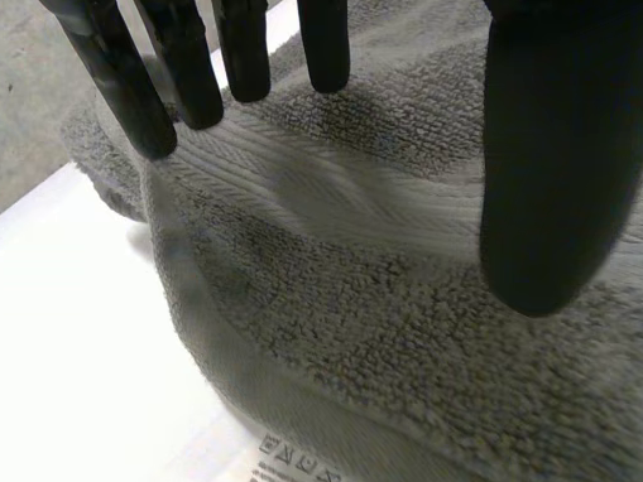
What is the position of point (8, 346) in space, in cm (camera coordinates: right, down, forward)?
(-23.7, 8.0, 37.9)

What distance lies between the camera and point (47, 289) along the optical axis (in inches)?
16.22

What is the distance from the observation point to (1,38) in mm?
537

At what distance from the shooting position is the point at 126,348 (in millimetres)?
314

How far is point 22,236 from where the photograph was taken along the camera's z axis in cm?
51.1

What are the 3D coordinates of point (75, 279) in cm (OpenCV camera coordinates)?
(-19.9, 3.1, 40.3)

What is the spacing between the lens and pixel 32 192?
23.23 inches

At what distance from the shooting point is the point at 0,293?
0.445 m

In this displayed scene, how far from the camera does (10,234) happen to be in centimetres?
53.1

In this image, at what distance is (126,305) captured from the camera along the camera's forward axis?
346 mm

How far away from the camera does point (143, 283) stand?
355mm

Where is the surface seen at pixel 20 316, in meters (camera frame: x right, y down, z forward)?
(-0.242, 0.060, 0.401)
